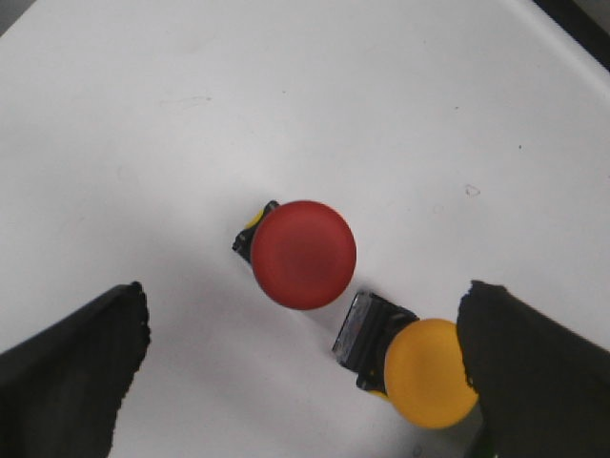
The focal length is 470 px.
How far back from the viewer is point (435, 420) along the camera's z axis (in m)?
0.17

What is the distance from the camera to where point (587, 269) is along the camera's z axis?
0.906 feet

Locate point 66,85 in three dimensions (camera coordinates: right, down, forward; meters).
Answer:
(-0.114, -0.058, 0.224)

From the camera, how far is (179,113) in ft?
0.77

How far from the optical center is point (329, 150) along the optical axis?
0.816 ft

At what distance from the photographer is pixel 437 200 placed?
25.9 centimetres

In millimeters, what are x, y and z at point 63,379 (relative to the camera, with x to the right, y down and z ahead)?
(-38, 27, 75)

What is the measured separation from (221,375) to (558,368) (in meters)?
0.18

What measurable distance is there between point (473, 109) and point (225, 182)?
0.482 feet

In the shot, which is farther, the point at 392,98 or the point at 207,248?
the point at 392,98

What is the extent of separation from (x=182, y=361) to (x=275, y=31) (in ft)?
0.57

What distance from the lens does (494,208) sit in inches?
10.49

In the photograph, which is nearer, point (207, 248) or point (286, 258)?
point (286, 258)

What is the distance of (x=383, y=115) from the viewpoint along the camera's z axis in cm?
25.7

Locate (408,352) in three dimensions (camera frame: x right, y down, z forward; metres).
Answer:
(0.037, 0.052, 0.170)

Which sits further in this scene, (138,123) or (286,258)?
(138,123)

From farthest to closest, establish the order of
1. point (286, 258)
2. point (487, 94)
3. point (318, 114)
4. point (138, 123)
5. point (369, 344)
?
point (487, 94) > point (318, 114) > point (138, 123) > point (369, 344) > point (286, 258)

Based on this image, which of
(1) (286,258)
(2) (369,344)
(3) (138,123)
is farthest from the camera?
(3) (138,123)

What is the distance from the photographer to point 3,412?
61 mm

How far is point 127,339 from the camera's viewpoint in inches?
3.85

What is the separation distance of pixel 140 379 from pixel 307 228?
119 millimetres

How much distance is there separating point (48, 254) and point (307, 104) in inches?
5.70

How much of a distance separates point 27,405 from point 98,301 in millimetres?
31
